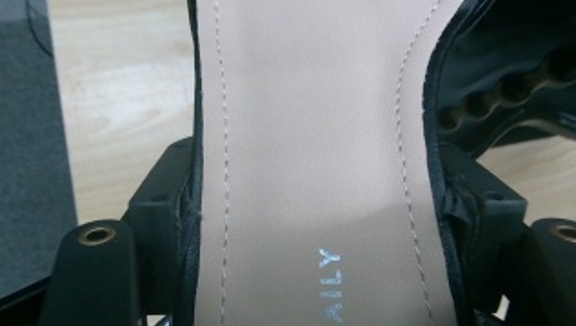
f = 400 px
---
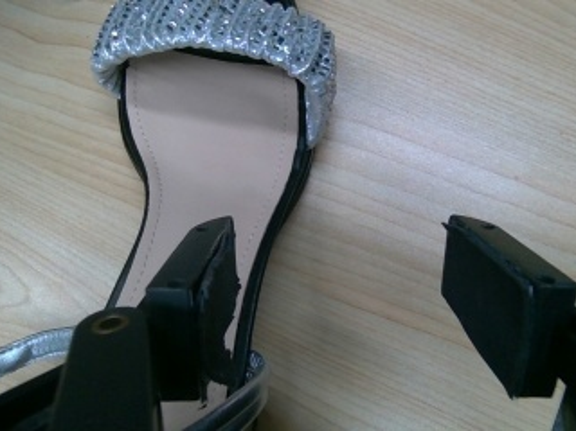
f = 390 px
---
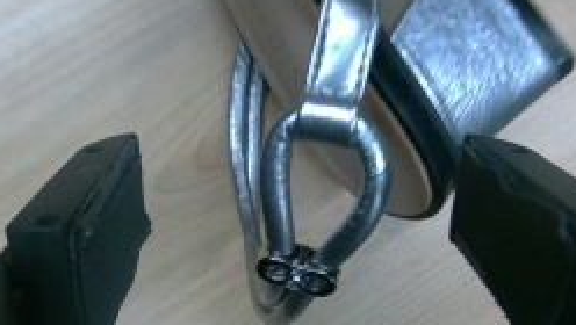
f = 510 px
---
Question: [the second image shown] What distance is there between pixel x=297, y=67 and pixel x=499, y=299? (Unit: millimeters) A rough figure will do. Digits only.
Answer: 97

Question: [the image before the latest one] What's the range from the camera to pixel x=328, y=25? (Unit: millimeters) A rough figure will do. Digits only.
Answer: 184

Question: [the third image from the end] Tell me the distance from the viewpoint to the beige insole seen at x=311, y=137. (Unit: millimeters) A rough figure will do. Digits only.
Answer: 86

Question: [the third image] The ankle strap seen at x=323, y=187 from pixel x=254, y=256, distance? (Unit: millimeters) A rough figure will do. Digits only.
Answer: 34

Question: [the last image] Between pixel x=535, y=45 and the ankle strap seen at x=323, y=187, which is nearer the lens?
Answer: pixel x=535, y=45

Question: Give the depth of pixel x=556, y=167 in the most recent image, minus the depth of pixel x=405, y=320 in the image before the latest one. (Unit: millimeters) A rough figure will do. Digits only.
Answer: -67

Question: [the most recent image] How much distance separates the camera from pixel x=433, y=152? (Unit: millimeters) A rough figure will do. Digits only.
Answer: 120

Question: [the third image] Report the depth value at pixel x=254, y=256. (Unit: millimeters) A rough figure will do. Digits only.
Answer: 168

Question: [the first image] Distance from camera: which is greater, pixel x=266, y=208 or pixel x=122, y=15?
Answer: pixel x=122, y=15

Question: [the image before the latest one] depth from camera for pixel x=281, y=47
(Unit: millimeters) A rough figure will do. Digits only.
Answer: 133

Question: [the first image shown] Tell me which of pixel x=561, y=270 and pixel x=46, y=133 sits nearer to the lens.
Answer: pixel x=561, y=270

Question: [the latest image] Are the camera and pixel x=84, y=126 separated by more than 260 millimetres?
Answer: No.

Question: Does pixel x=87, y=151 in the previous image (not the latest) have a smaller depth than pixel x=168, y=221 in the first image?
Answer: No.

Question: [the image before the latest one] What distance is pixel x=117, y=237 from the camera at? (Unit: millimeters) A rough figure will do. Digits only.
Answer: 177

